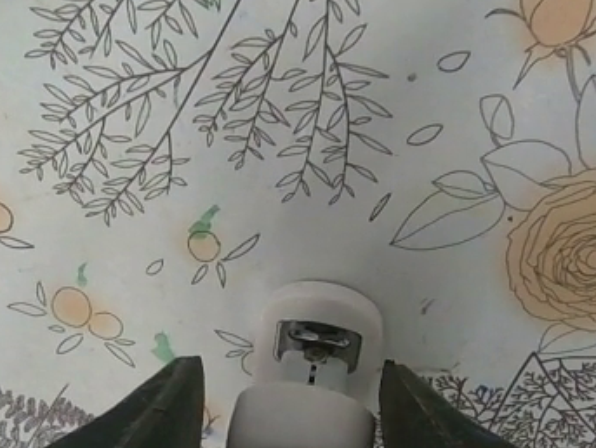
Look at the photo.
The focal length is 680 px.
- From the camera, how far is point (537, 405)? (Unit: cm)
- Around 16.9 centimeters.
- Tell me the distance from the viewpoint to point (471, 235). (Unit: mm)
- Around 150 millimeters.
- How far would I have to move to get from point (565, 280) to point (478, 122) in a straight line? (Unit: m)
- Around 0.043 meters.
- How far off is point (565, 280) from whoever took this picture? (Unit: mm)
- Around 152 millimeters.
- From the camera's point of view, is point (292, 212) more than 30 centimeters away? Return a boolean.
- False
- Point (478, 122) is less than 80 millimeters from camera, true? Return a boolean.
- False
